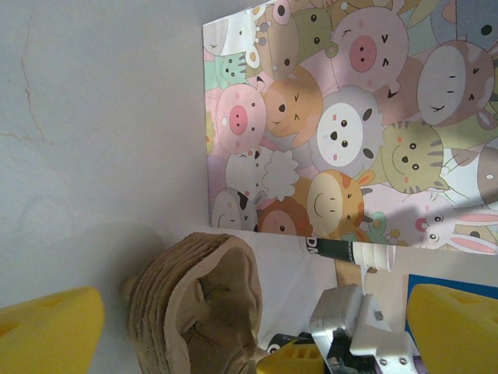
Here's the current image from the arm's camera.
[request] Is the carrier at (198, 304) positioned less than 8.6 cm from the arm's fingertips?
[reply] no
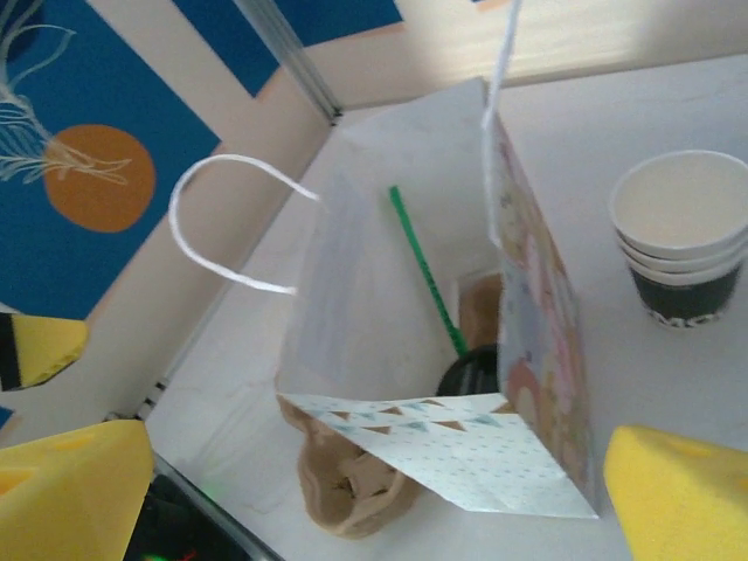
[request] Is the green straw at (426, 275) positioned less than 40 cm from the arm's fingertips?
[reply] yes
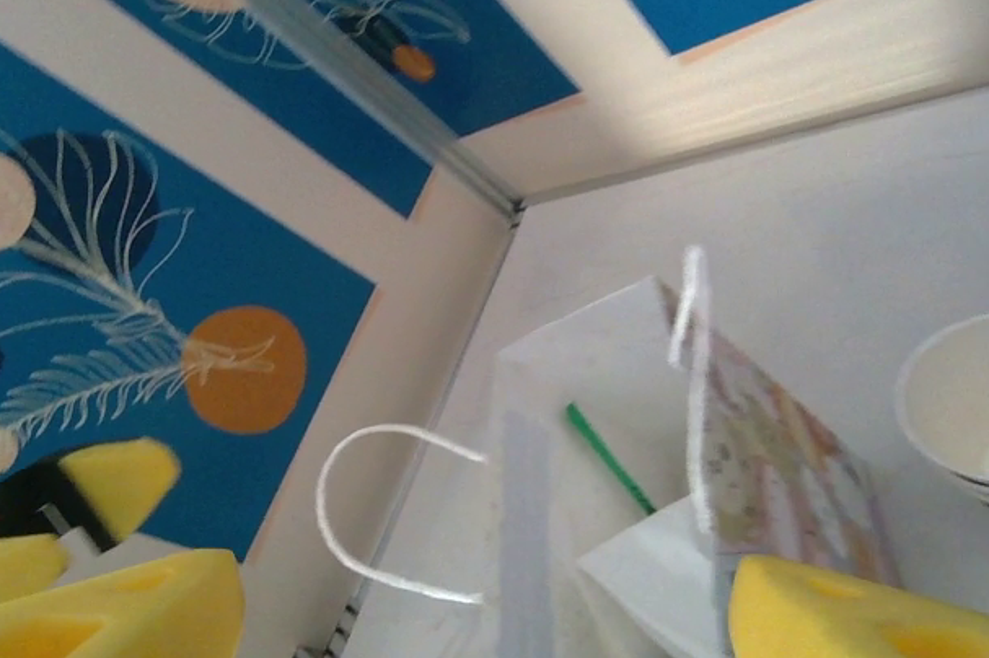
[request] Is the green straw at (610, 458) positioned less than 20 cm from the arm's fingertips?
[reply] no
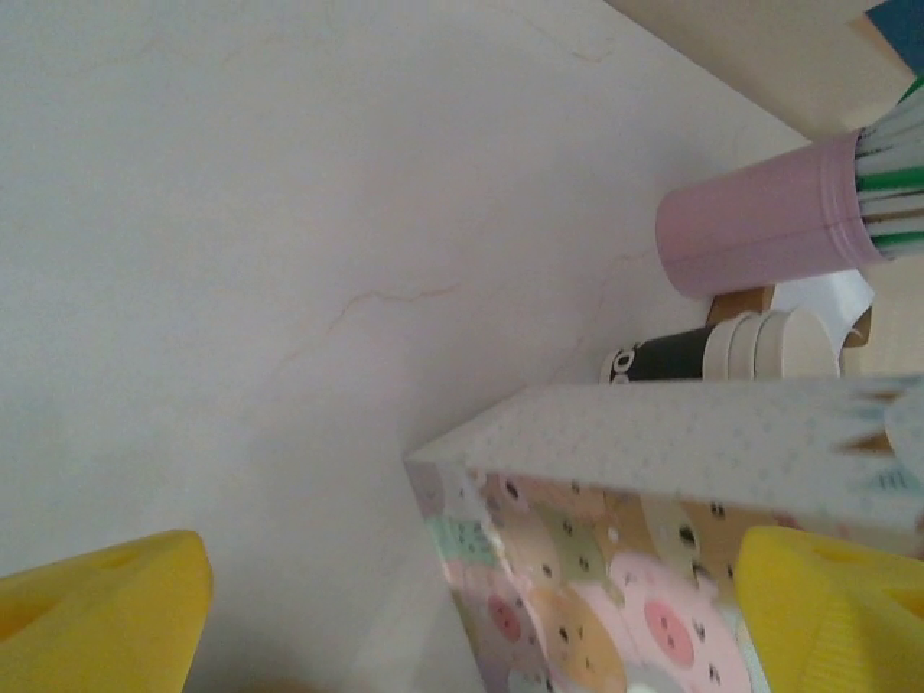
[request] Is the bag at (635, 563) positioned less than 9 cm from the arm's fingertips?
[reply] no
